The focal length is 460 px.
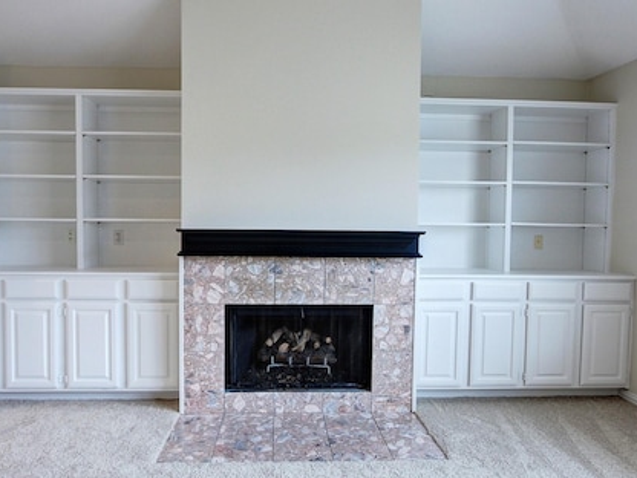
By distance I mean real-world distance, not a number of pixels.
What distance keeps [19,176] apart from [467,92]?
364cm

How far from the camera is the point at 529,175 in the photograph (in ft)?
13.2

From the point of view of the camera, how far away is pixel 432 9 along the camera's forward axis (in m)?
3.32

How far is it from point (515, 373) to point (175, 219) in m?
2.84

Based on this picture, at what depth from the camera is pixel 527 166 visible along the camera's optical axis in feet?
13.2

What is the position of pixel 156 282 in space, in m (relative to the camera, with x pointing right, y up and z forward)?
(-1.13, -0.30, 3.19)

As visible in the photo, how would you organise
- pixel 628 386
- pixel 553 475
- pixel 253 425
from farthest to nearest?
pixel 628 386 > pixel 253 425 > pixel 553 475

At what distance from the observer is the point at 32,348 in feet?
10.4

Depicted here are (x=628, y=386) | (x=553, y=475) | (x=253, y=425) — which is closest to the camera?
(x=553, y=475)

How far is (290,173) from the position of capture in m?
3.11

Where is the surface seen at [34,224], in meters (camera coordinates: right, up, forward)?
(-2.33, 0.12, 3.72)

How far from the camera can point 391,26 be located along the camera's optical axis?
313cm

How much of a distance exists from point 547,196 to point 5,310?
4.30 m

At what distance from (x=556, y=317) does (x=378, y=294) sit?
4.59 ft

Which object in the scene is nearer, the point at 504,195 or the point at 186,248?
the point at 186,248

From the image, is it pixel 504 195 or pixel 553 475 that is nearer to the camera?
pixel 553 475

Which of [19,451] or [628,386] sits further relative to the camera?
[628,386]

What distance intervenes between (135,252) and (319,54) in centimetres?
214

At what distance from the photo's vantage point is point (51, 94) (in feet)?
11.1

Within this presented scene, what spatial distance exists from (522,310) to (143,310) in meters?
2.73

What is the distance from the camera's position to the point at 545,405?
11.2 feet

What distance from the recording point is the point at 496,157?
386cm

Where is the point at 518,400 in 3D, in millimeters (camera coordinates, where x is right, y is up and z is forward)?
(1476, -1198, 3499)
